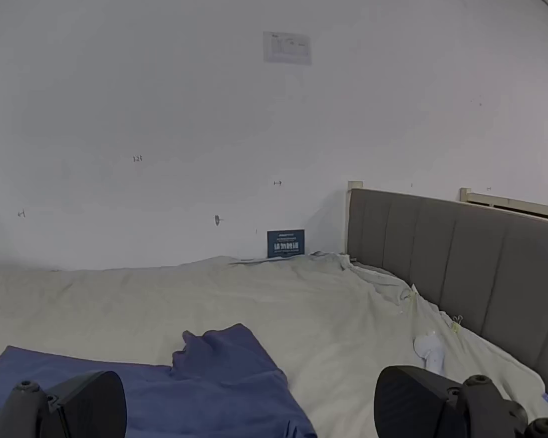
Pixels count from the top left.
the surface at column 76, row 49 depth ... 0.94 meters
true distance the surface at column 311, row 383 to the surface at column 246, row 295 ... 0.41 meters
depth of the surface at column 65, row 365 ... 0.41 meters
distance camera to the surface at column 246, row 295 ... 0.82 meters
the surface at column 225, row 34 depth estimate ... 1.09 meters
depth order the surface at column 331, row 371 vs the surface at column 55, row 94 - farther ... the surface at column 55, row 94
viewer distance to the surface at column 311, row 383 ... 0.44 meters
